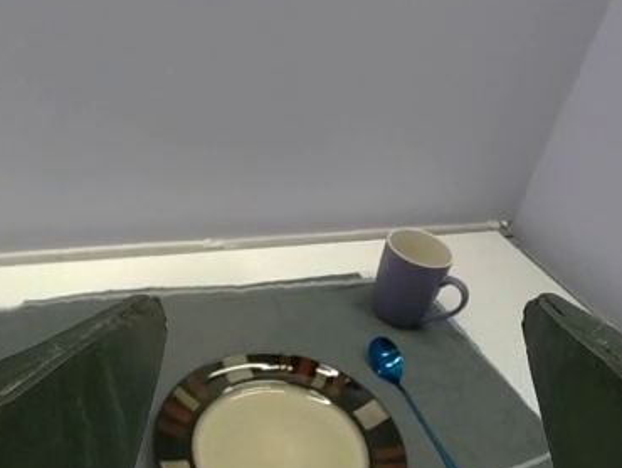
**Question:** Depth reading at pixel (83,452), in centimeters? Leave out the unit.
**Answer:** 11.2

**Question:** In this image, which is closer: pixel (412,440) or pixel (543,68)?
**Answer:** pixel (412,440)

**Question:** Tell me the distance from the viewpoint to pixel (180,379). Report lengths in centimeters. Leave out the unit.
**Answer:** 64.1

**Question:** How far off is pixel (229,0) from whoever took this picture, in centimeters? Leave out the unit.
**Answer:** 71.3

